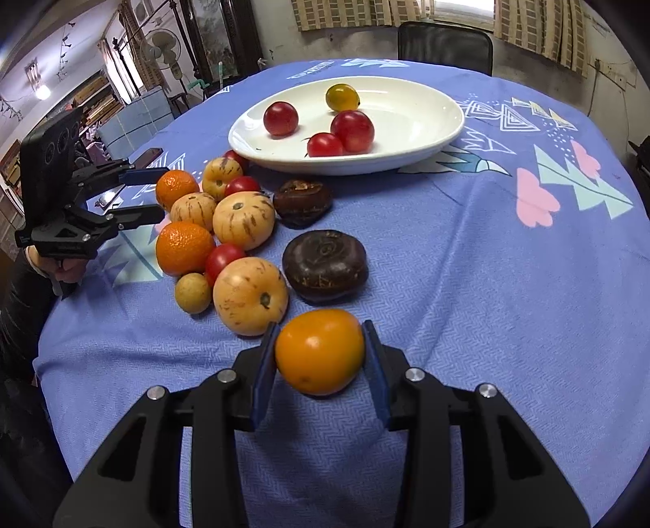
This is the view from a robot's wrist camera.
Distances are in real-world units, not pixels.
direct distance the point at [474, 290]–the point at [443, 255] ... 2.8 cm
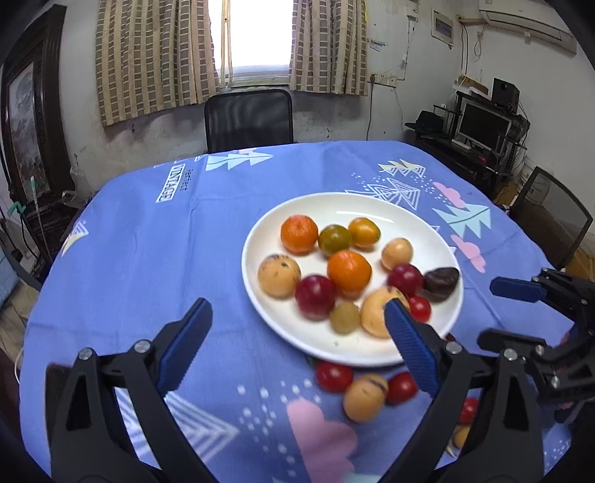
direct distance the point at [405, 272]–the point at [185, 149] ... 130.1 cm
